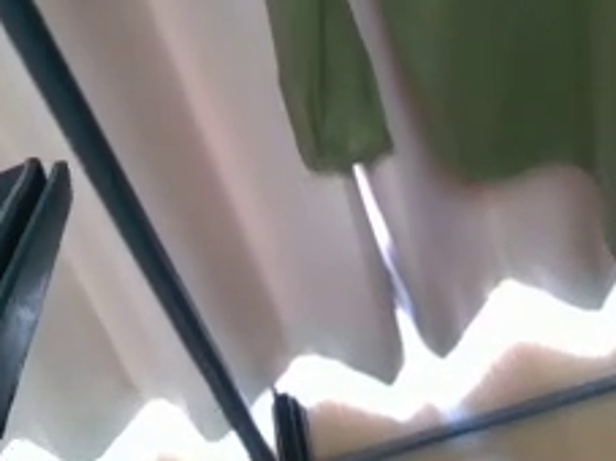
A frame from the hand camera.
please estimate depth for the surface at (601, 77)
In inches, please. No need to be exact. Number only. 22
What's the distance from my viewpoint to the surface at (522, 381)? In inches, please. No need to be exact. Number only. 40
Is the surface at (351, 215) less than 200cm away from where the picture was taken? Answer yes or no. Yes
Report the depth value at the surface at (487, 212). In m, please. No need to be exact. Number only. 0.94
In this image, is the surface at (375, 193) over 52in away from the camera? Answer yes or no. No
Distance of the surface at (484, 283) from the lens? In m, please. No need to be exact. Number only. 1.03
